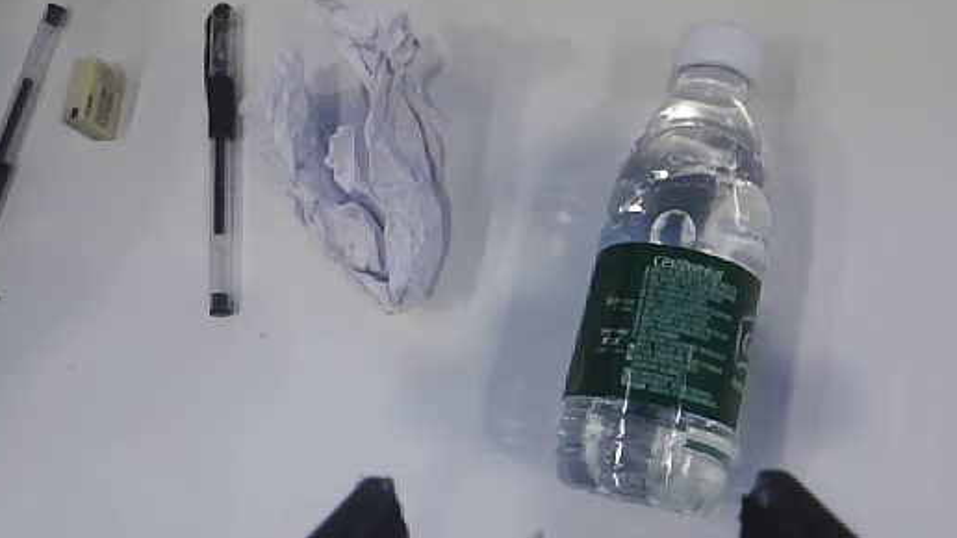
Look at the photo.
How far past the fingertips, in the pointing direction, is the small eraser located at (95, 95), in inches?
12.8
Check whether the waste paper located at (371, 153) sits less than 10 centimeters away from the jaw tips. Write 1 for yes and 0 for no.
0
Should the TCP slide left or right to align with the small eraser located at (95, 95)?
left
